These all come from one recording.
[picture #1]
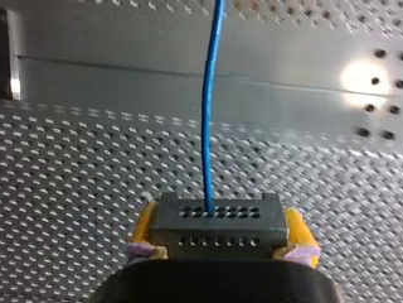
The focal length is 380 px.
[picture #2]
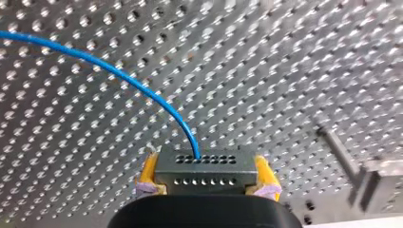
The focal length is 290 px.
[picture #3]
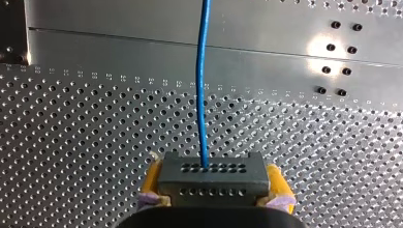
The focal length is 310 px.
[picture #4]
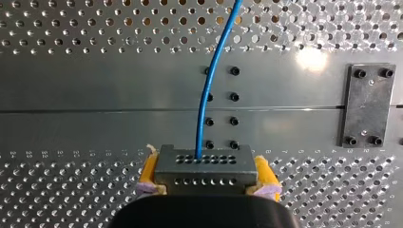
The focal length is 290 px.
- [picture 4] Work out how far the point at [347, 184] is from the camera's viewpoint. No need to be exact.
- Somewhere near 368 mm.
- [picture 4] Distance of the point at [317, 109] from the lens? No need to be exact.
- I'd say 340 mm.
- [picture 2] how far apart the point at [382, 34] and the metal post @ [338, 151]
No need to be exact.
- ~112 mm
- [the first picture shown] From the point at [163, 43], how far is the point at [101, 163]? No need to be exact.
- That's roughly 165 mm.
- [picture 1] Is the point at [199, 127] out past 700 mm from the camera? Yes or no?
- no
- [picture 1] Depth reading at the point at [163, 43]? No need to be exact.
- Roughly 435 mm.
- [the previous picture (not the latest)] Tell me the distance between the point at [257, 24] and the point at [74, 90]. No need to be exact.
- approx 276 mm
